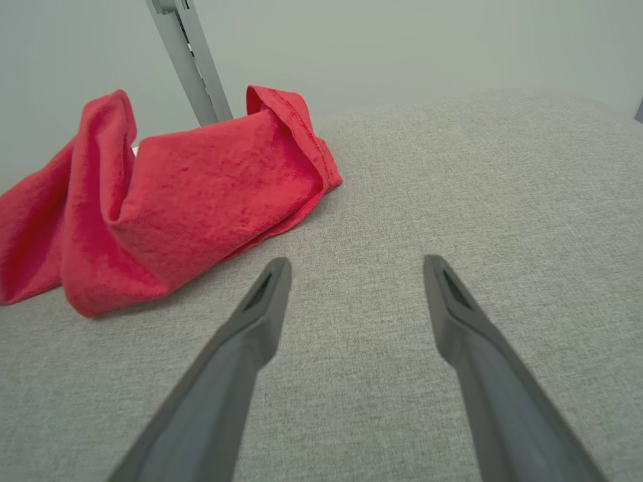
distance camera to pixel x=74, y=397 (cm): 17
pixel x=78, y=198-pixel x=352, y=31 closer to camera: pixel x=78, y=198
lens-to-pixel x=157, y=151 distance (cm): 19
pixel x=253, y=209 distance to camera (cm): 22
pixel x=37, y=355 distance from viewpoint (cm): 19
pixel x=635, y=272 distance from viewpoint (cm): 17
